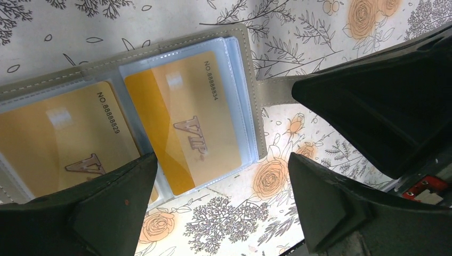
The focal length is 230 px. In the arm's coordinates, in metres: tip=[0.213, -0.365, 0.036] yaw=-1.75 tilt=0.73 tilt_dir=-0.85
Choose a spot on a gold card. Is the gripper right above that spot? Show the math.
Gold card: at (176, 90)
Where the gripper would land: (214, 151)
Gap right in the image ≈ -0.023 m
Gap up in the image ≈ 0.044 m
Image right, in the arm's axes = (cos(yaw), sin(yaw)) = (cos(-1.75), sin(-1.75)) = (-0.178, -0.984)
Image up, in the arm's axes = (-sin(yaw), cos(yaw)) = (0.984, -0.178)
Move = gap right · image right + gap up · image up = -0.023 · (-0.178, -0.984) + 0.044 · (0.984, -0.178) = (0.047, 0.015) m
Goal = tip + move = (0.213, -0.365) + (0.047, 0.015) = (0.260, -0.350) m
Distance to move = √(0.047² + 0.015²) = 0.049 m
Lined up (within 0.02 m)? 0.049 ≥ 0.02, so no
